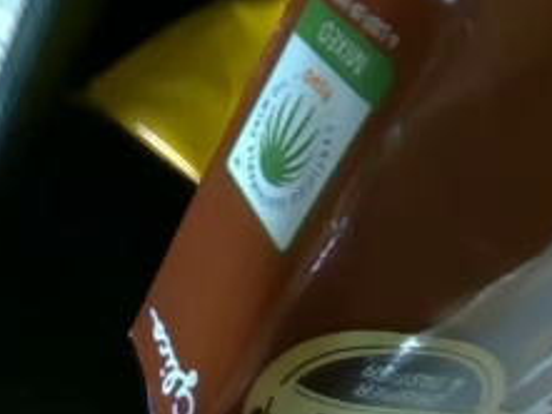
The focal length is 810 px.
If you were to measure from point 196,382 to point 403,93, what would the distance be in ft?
0.115

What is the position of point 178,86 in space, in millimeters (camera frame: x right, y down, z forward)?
(-14, -17, 112)

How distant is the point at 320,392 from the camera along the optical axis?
0.082 metres

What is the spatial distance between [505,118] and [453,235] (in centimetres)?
1.1

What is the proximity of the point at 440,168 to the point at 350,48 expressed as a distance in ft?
0.043

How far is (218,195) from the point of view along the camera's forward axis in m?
0.082

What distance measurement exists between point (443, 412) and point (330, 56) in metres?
0.040

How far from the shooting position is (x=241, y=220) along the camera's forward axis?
0.080 meters

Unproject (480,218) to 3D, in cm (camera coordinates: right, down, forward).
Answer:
(1.8, 0.1, 7.6)

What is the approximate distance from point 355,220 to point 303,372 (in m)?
0.017

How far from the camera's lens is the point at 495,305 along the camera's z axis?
81 mm

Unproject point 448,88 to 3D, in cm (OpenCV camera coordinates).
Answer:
(1.4, -1.0, 7.1)

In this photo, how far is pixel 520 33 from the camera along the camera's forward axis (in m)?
0.070

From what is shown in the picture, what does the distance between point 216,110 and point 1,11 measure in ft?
0.201

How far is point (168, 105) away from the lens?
0.111 meters

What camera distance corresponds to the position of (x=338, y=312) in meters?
0.077

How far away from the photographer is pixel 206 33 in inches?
4.52

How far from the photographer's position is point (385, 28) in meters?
0.072
